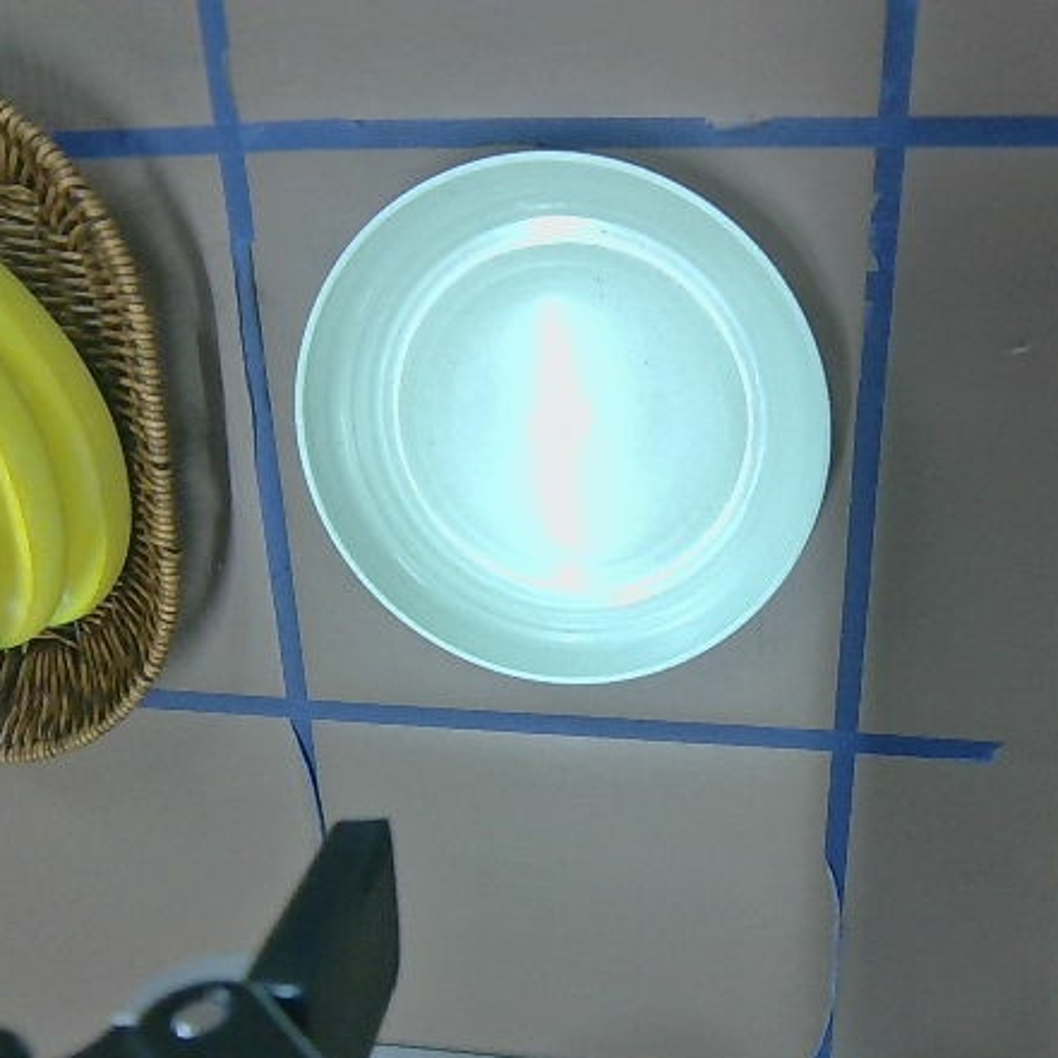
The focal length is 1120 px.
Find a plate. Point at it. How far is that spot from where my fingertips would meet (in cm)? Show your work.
Where the fingertips would meet: pixel (727, 845), depth ≈ 15.9 cm
Plate: pixel (567, 409), depth ≈ 42.1 cm
Forward = object depth - fingertip depth = 42.1 - 15.9 = 26.2 cm
Right of the fingertips ≈ -4.1 cm
Down from the fingertips ≈ -10.0 cm
Straight-line distance = √(forward² + right² + down²) = √(26.2² + (-4.1)² + (-10.0)²) = 28.3 cm
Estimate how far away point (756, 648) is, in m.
0.454
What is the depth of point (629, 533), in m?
0.435
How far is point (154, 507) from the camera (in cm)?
42.6
